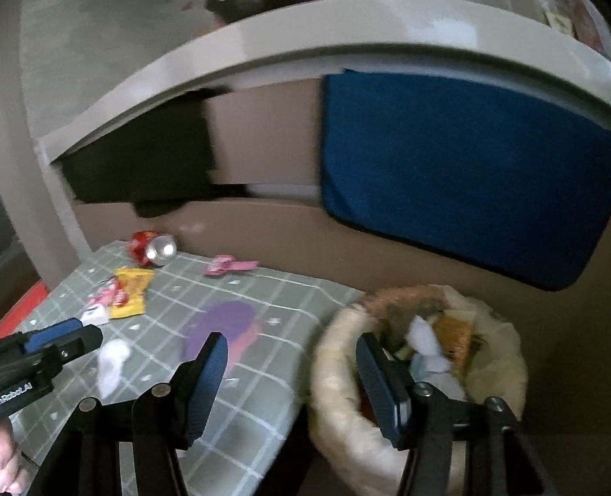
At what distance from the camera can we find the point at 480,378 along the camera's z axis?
203 millimetres

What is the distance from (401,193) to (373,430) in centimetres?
23.1

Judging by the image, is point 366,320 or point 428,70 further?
point 366,320

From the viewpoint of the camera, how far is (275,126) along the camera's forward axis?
0.287 metres

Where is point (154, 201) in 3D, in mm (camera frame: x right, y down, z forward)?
(-276, -90, 430)

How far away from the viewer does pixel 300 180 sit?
318 millimetres

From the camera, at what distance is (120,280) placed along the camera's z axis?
382 millimetres

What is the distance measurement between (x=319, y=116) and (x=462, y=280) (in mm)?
259

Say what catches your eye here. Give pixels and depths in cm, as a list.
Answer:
- trash bag (336, 411): 19.4 cm

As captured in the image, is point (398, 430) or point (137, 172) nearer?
point (398, 430)

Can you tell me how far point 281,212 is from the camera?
0.359 metres

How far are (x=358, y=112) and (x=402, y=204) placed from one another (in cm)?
10.9

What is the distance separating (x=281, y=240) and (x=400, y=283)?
177 mm

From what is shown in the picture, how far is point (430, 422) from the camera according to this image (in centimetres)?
5.4

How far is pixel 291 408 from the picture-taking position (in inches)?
9.46

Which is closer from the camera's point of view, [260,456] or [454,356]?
[260,456]

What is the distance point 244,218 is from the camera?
0.391 metres

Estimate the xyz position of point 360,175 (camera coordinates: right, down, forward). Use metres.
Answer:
(0.059, -0.078, 0.276)
